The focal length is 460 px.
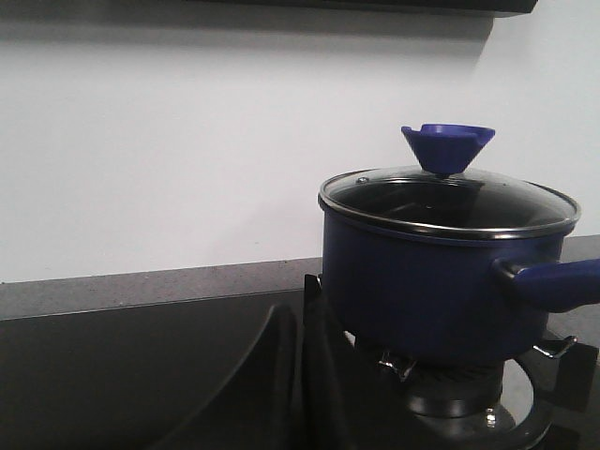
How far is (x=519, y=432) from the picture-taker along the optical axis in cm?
28.4

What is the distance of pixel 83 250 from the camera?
0.520 metres

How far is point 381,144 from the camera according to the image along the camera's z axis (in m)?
0.594

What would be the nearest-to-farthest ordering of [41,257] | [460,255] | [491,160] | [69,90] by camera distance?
[460,255] < [69,90] < [41,257] < [491,160]

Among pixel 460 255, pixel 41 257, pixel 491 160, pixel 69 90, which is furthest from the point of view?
pixel 491 160

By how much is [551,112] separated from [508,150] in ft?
0.258

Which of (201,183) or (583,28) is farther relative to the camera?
(583,28)

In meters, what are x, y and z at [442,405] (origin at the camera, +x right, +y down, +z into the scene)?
(0.091, 0.129, 0.298)

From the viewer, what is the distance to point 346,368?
0.251 ft

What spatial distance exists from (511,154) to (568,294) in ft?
1.587

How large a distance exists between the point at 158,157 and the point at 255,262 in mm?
173

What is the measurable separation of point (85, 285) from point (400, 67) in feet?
1.470

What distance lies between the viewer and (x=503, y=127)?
0.630m

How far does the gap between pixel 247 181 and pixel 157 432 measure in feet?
1.023

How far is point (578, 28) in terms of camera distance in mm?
617

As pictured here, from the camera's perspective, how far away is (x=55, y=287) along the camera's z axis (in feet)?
1.641

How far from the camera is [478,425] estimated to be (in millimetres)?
288

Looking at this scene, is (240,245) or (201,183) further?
(240,245)

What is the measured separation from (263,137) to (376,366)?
33.6cm

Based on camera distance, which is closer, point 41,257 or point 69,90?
point 69,90

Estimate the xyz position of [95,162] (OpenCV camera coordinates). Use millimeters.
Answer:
(-221, -45, 498)

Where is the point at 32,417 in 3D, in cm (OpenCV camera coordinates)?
(-18.3, 14.5, 31.4)

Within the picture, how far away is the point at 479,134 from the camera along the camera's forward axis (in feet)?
1.003
